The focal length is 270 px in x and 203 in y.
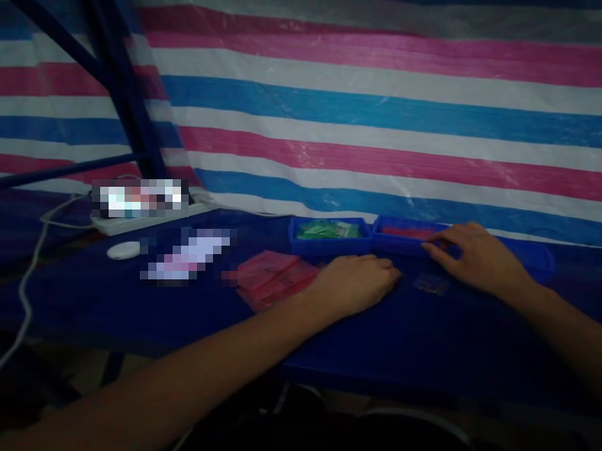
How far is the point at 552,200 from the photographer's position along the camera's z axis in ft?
1.61

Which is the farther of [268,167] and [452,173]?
[268,167]

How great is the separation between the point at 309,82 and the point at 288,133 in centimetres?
13.3

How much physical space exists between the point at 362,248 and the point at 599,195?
516 millimetres

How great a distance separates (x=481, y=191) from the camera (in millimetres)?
532

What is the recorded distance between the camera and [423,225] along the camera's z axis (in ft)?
1.69

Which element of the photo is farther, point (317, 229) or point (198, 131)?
point (198, 131)

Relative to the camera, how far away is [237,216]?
72.2cm

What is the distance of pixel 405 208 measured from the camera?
0.58m

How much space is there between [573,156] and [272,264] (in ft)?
2.06

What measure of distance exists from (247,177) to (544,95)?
64.8 centimetres

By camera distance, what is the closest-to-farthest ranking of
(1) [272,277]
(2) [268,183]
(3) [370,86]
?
(1) [272,277] → (3) [370,86] → (2) [268,183]

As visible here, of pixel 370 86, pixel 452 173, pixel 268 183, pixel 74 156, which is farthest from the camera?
pixel 74 156

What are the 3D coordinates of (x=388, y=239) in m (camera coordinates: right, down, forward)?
(0.159, 0.033, 0.480)

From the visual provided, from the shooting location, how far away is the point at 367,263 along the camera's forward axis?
0.35 meters

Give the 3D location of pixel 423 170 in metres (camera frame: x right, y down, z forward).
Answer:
(0.263, -0.158, 0.545)

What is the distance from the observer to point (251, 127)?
57.7 centimetres

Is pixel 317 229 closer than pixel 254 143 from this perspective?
Yes

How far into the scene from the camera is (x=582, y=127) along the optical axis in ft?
1.36

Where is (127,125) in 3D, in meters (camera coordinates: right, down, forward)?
(-0.359, -0.283, 0.631)

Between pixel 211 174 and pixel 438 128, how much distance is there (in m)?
0.56

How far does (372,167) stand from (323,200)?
0.492 feet

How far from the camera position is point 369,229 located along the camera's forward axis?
49.9 cm
